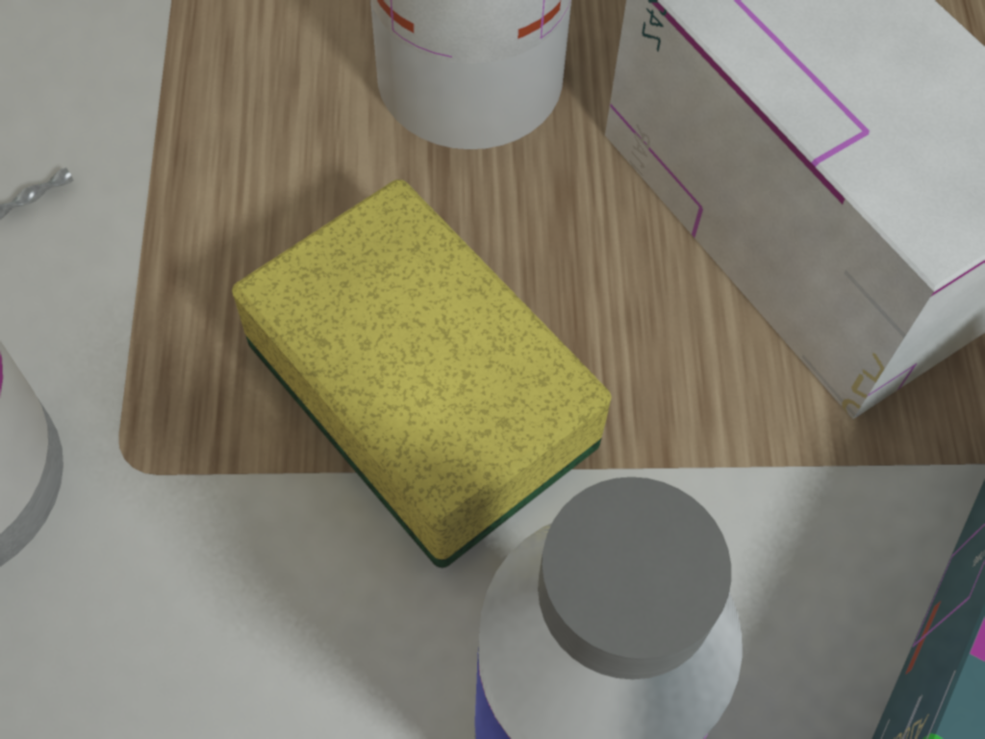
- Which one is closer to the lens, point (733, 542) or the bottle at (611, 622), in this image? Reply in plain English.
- The bottle at (611, 622), by the look of it.
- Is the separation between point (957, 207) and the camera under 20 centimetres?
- No.
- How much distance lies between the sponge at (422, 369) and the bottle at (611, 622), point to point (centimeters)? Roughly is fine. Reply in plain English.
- About 14 centimetres, straight-line.
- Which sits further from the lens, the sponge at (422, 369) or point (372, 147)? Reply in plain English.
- Point (372, 147) lies farther out.
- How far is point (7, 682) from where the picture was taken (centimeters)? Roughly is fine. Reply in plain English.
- 32 centimetres from the camera.
